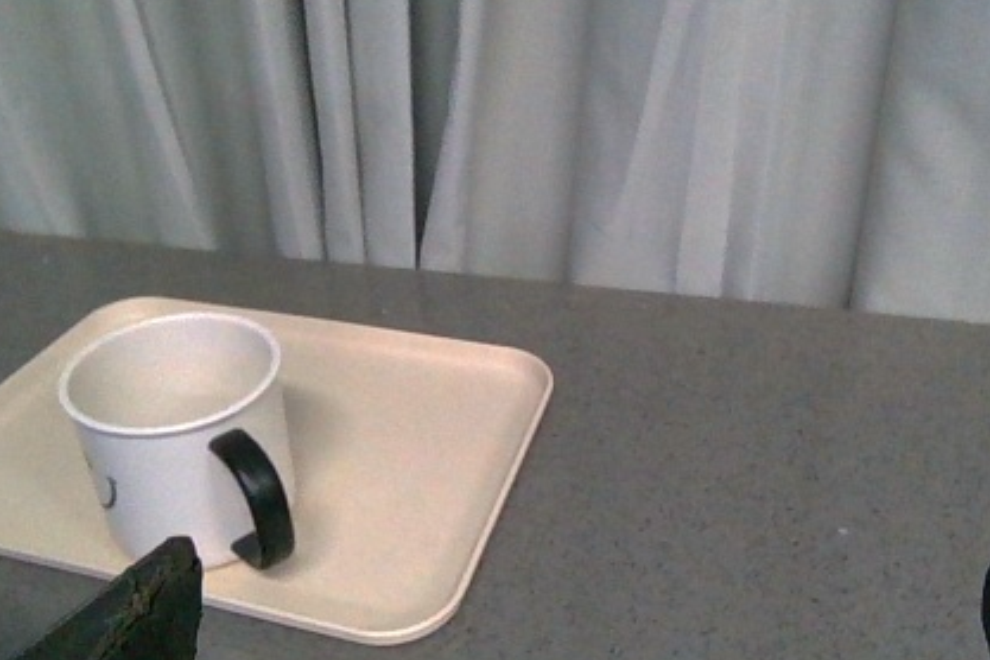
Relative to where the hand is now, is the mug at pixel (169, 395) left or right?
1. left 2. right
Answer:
1. left
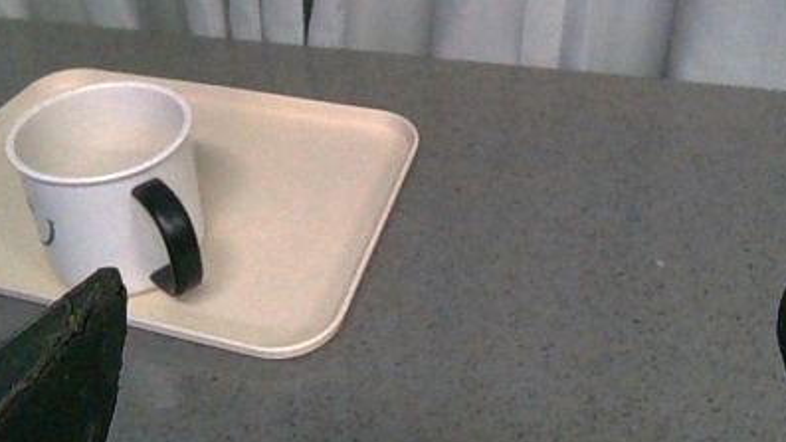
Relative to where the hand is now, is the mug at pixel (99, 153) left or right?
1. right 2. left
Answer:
2. left
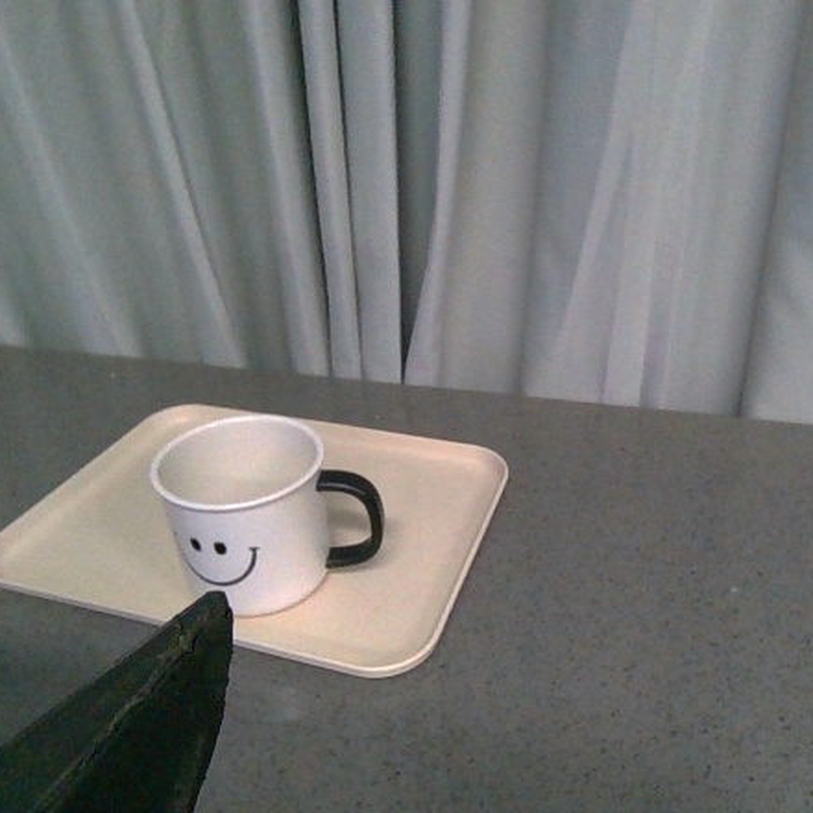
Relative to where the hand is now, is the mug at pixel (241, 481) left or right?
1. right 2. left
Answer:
2. left
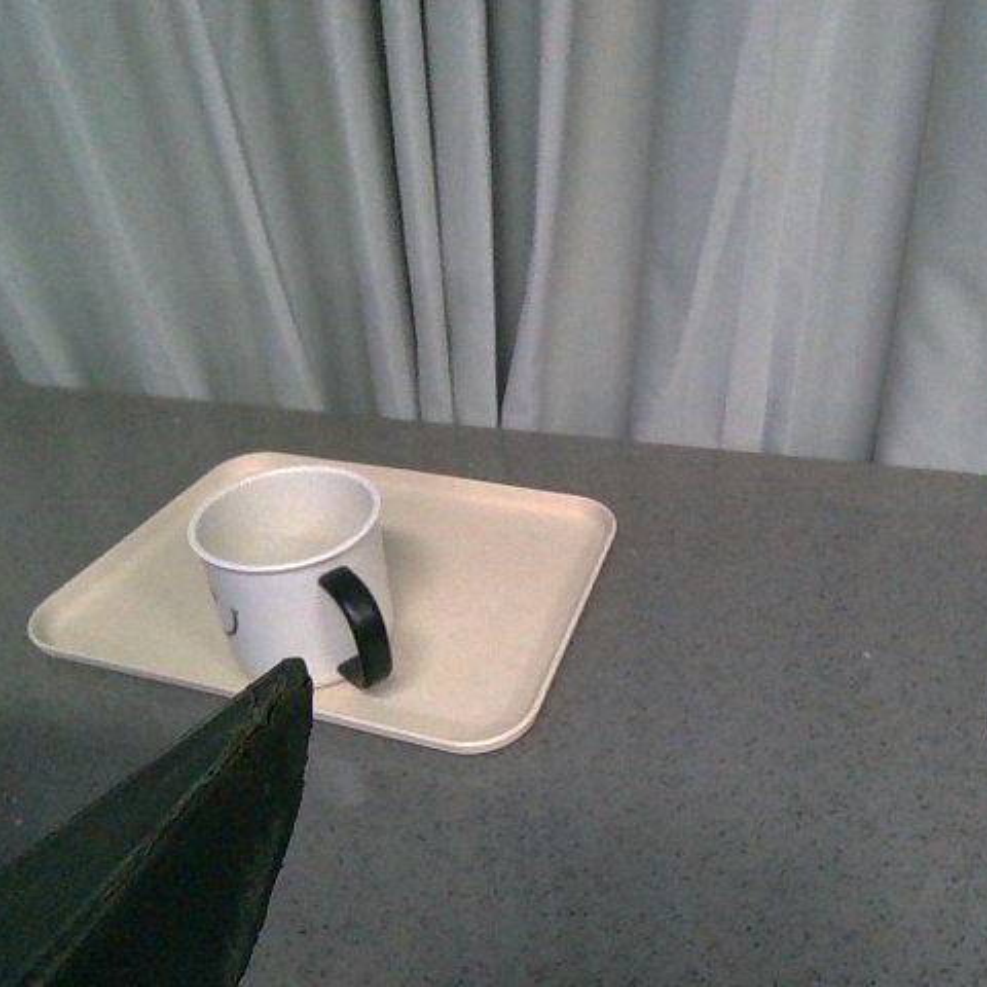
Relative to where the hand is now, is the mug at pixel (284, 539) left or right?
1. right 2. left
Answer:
2. left
